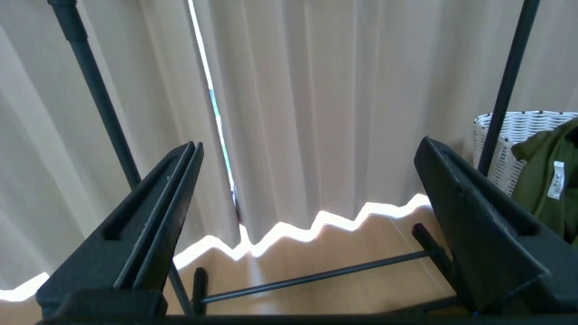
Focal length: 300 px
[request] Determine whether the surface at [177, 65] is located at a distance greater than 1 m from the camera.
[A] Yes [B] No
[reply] B
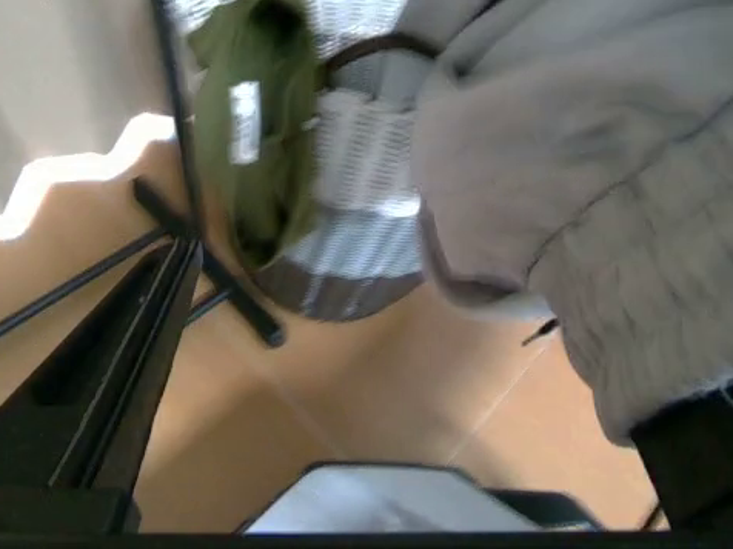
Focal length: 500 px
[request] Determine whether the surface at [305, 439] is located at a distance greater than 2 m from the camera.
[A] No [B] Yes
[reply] A
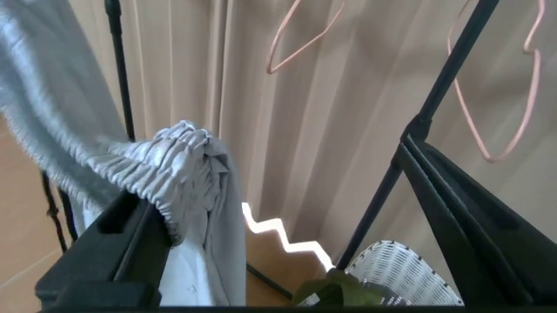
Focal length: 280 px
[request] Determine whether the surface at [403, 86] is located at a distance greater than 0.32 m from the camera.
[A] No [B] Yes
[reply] B
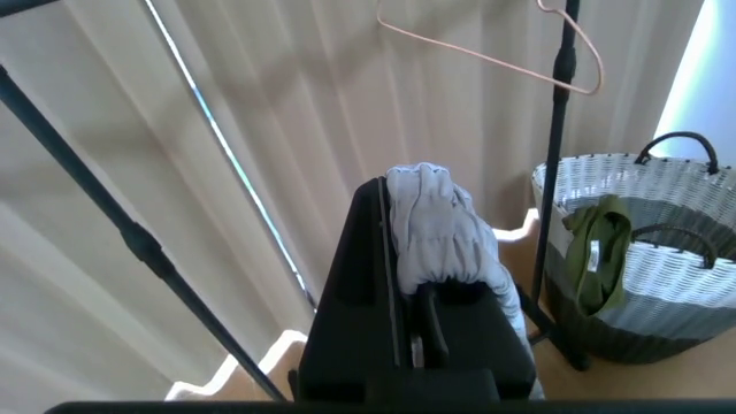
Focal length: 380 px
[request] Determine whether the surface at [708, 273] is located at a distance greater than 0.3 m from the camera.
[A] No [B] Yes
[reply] B
